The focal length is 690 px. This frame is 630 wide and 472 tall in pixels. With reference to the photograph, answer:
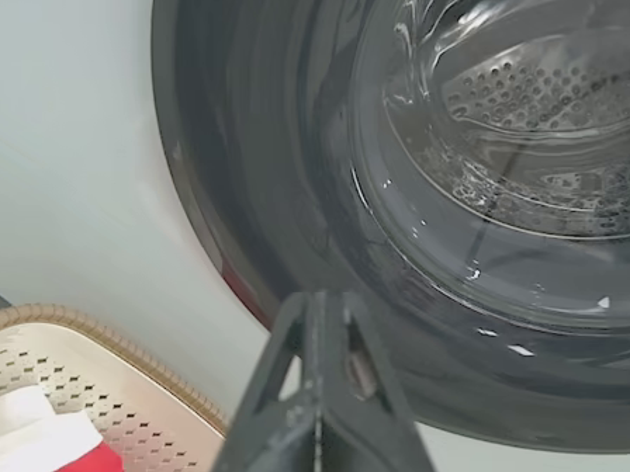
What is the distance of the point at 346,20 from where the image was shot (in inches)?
14.38

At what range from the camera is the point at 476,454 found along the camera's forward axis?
56.4 cm

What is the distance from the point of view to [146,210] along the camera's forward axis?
1.509ft

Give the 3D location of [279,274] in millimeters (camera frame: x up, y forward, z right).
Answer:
(-25, 441, -23)

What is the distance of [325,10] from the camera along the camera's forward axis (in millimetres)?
359

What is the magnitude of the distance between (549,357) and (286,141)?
9.66 inches

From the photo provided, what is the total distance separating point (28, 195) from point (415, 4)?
0.286m

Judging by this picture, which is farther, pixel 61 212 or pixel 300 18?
pixel 61 212

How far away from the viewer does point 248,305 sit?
18.06 inches

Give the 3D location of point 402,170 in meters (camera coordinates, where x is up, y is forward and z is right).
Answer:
(0.040, 0.431, 0.055)

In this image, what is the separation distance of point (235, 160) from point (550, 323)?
0.249 meters

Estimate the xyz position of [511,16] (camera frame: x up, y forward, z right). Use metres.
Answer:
(0.122, 0.391, 0.109)

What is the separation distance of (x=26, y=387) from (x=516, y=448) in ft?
1.251

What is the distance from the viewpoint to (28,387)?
486mm

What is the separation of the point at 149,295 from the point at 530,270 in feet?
0.906

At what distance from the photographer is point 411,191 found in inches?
17.26

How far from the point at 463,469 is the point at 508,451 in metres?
0.049

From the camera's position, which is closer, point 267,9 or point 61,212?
point 267,9

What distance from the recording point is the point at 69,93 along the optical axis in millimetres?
418

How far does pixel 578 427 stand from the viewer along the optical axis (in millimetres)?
493
